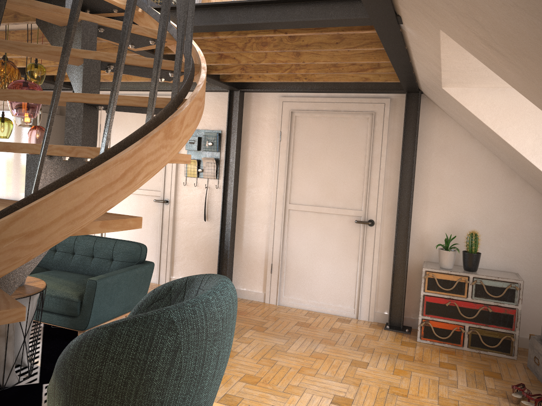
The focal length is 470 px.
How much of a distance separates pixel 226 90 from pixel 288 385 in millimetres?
3202

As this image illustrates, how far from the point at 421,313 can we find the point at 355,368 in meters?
1.01

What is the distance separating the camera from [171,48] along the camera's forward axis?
109 inches

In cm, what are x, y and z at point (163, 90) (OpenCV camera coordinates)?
(-127, -110, 556)

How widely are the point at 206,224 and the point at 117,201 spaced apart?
4.09 m

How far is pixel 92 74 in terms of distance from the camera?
219 cm

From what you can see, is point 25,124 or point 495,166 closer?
point 25,124

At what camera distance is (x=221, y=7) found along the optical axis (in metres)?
2.86

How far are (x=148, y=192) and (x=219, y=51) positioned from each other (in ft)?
8.95

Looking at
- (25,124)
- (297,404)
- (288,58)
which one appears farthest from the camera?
(288,58)

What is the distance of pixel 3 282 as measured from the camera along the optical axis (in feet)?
5.51

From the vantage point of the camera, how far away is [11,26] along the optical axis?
3675mm

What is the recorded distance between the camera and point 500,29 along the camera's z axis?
1495mm

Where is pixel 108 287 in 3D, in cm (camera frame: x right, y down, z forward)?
(-128, 83, 370)

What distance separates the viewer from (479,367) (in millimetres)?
3857

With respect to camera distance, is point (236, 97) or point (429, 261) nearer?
point (429, 261)

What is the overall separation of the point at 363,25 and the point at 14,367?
3.06 meters

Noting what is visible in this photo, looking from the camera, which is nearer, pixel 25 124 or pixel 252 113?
pixel 25 124

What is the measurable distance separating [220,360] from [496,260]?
10.8 ft

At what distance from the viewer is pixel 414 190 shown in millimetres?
4706

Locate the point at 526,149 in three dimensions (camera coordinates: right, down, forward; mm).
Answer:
(1764, -230, 3239)

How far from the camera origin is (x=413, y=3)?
204 centimetres

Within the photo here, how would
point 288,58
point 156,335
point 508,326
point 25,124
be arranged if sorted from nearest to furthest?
point 156,335 → point 25,124 → point 288,58 → point 508,326
